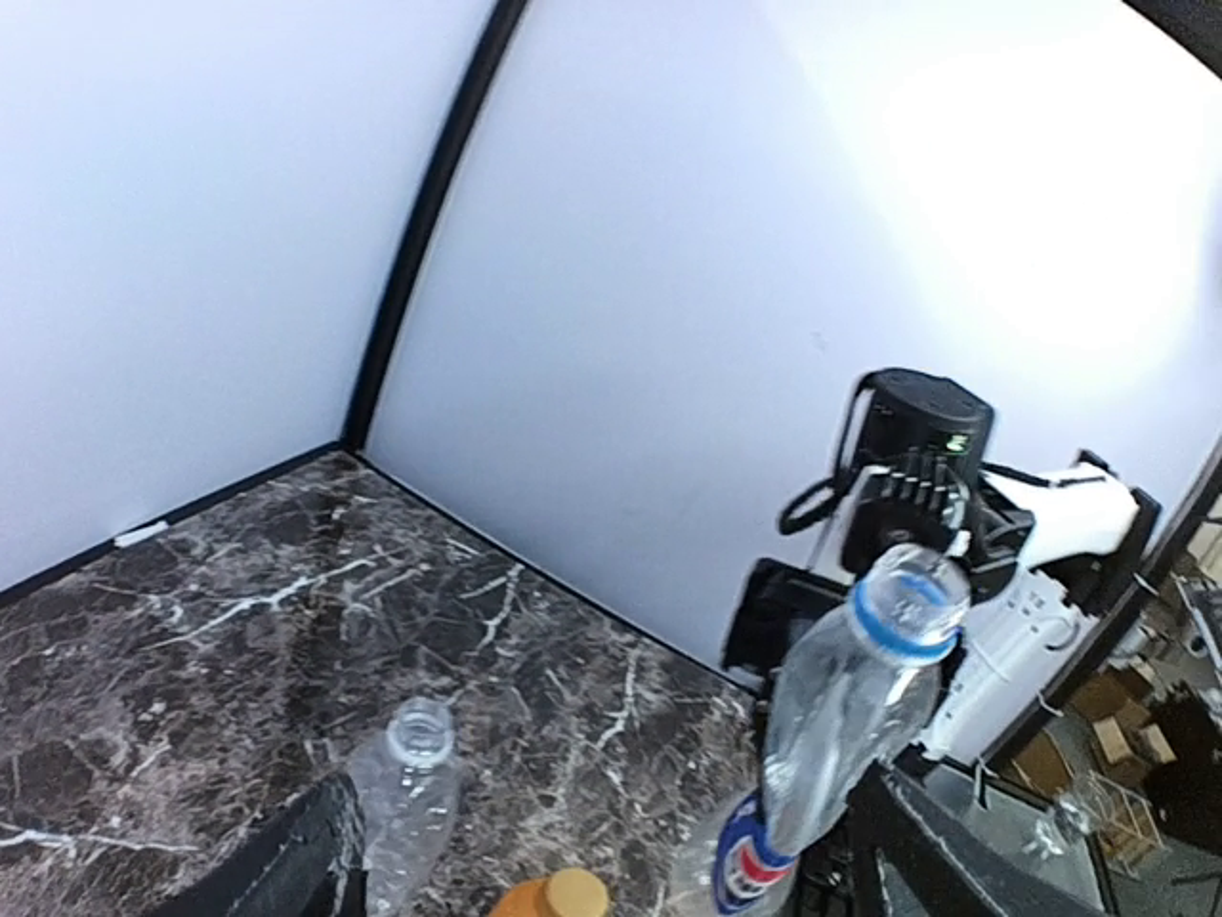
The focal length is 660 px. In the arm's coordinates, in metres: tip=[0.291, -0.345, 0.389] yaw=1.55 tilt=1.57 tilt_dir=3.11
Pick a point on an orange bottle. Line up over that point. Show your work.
Orange bottle: at (575, 893)
Where the gripper would land: below the picture
Gap right in the picture: about 0.088 m
Gap up in the picture: about 0.129 m
Picture right, in the arm's axes = (cos(yaw), sin(yaw)) = (cos(1.55), sin(1.55)) = (0.021, 1.000)
Picture up, in the arm's axes = (-sin(yaw), cos(yaw)) = (-1.000, 0.021)
Move = gap right * picture right + gap up * picture up = 0.088 * (0.021, 1.000) + 0.129 * (-1.000, 0.021) = (-0.127, 0.091) m
Target = tip + move = (0.291, -0.345) + (-0.127, 0.091) = (0.164, -0.254) m
Length of the move = sqrt((-0.127)^2 + 0.091^2) = 0.156 m
Lined up already (within 0.02 m)? 0.156 >= 0.02, so no
